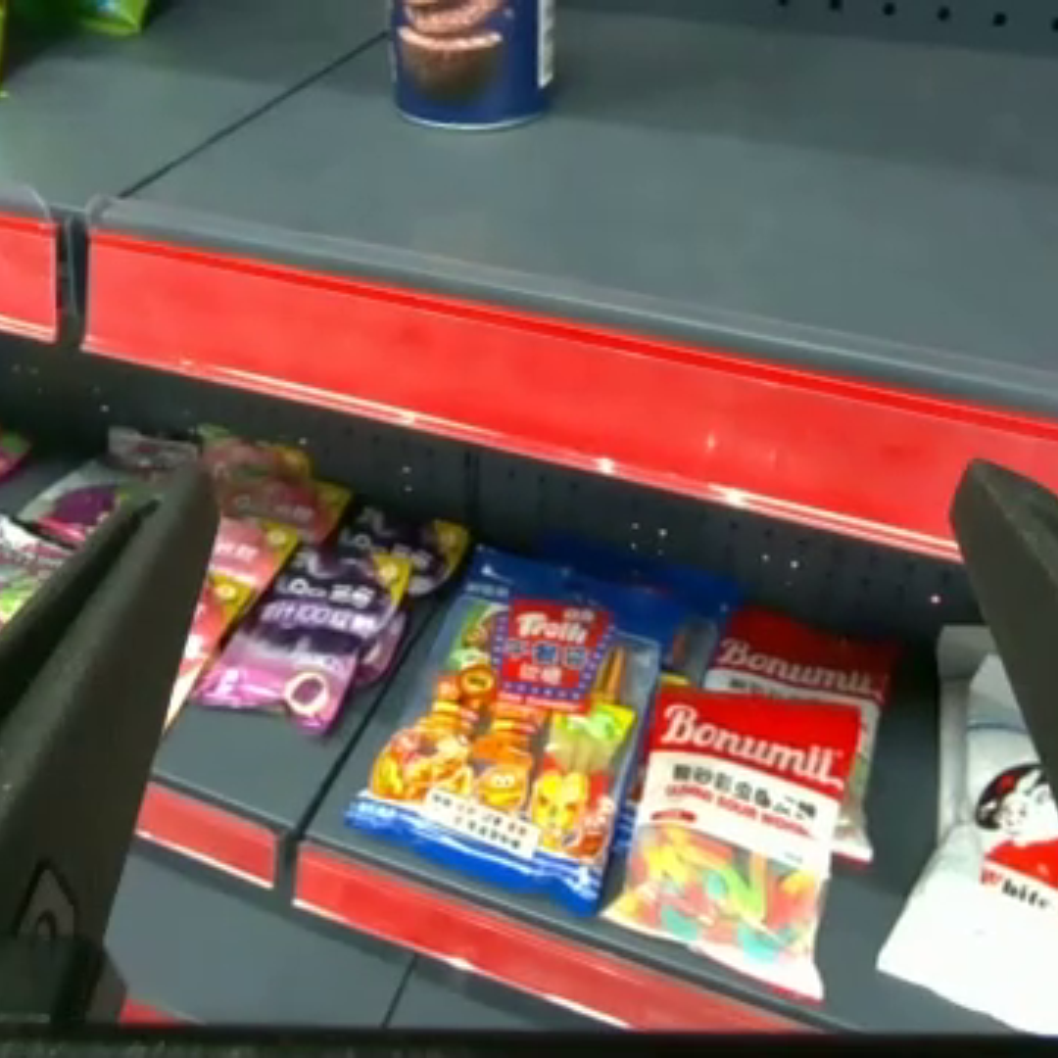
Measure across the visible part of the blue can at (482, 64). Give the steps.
Physical span ≈ 5.9 cm
Endpoints: (395, 64), (551, 64)
Apparent span = 551 − 395 = 156 px
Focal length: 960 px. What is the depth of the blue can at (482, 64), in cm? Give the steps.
Depth = focal length × physical span ÷ apparent span = 960 × 5.9 ÷ 156 = 36.3 cm
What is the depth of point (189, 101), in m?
0.399
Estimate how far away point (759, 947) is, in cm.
53.4
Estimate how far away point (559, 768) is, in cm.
59.9
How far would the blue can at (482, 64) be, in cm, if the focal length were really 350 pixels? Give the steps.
Depth = focal length × physical span ÷ apparent span = 350 × 5.9 ÷ 156 = 13.2 cm
